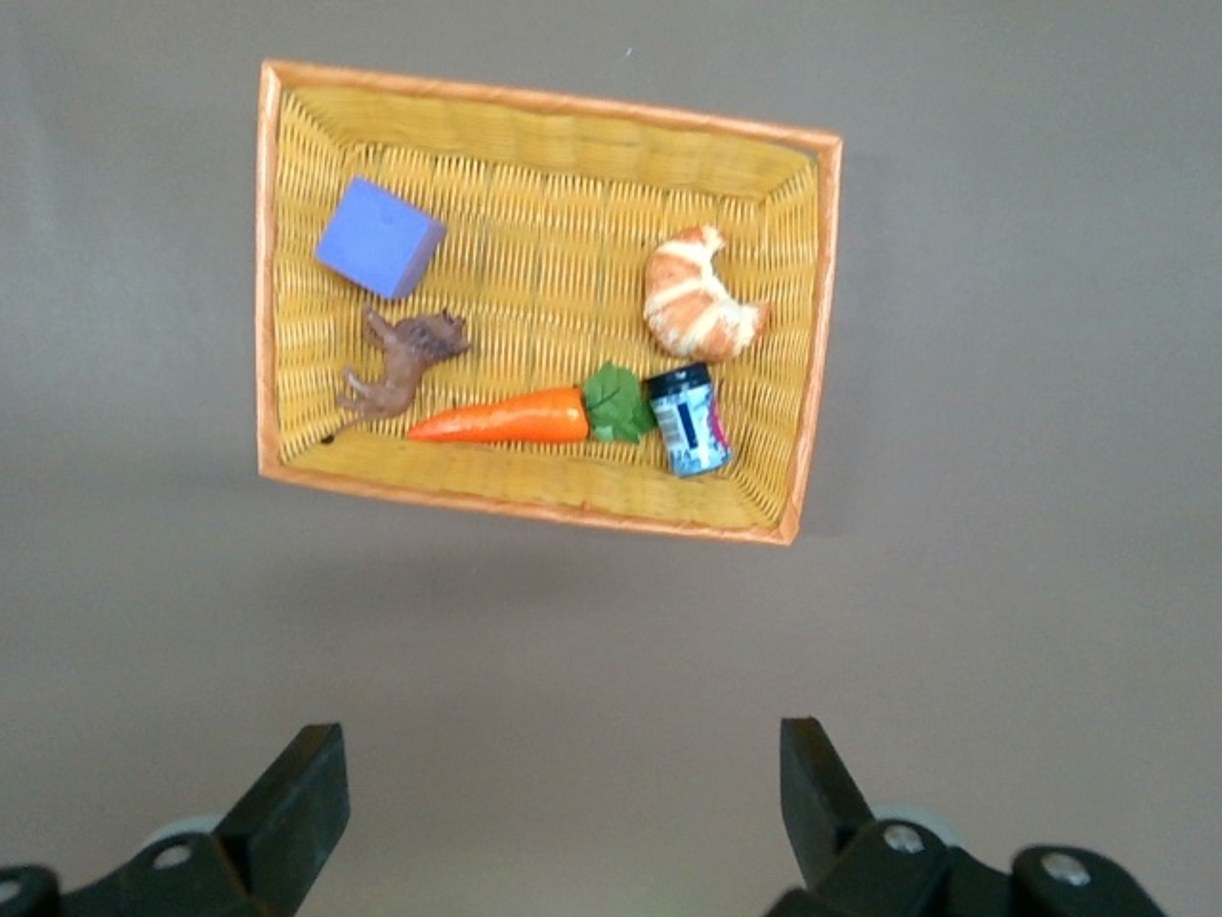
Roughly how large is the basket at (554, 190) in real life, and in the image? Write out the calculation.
Actual span ≈ 38.8 cm
Edge pixels: (257, 271), (826, 340)
Span in pixels = √((826 - 257)² + (340 - 271)²) = 573 px
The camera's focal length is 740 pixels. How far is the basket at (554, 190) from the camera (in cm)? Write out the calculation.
Depth = focal length × actual span / span in pixels = 740 × 38.8 / 573 = 50.1 cm
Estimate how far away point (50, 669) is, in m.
0.613
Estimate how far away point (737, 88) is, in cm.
54.0
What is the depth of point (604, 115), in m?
0.483
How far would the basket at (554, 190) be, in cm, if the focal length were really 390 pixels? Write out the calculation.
Depth = focal length × actual span / span in pixels = 390 × 38.8 / 573 = 26.4 cm
